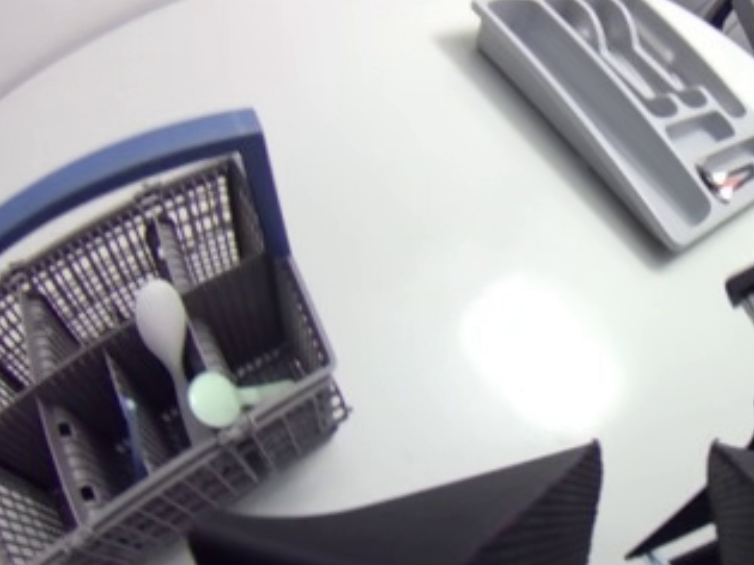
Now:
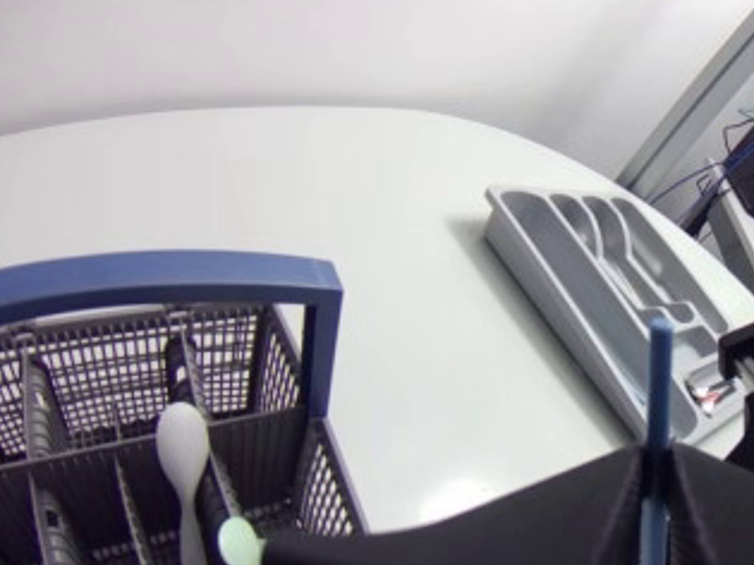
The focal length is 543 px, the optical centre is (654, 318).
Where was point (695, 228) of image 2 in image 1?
[720, 17]
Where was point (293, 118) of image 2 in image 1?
out of view
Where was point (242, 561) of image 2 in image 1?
[216, 415]
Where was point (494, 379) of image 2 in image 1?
[491, 186]
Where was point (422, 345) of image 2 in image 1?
[414, 165]
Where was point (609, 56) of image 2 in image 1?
out of view
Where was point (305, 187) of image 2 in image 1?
[283, 41]
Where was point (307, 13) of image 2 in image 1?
out of view
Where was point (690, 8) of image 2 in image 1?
out of view
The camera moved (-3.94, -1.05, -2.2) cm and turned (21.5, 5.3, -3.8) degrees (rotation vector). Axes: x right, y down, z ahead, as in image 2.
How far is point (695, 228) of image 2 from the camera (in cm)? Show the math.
In image 1: (720, 17)
Lens distortion: too large to triangulate
Estimated depth ≈ 158.7 cm
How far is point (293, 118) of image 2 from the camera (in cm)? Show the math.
In image 1: out of view, so can't triangulate
Estimated depth ≈ 52.7 cm
